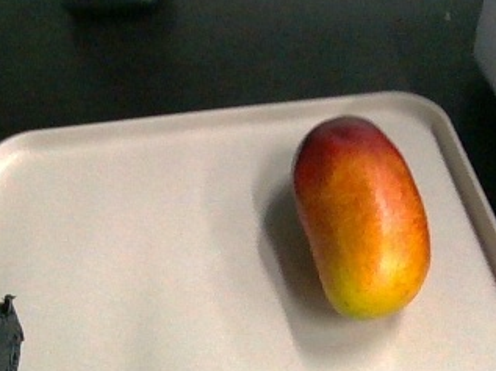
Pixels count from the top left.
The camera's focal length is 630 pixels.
- Is the mango more than 10 centimeters in width?
= No.
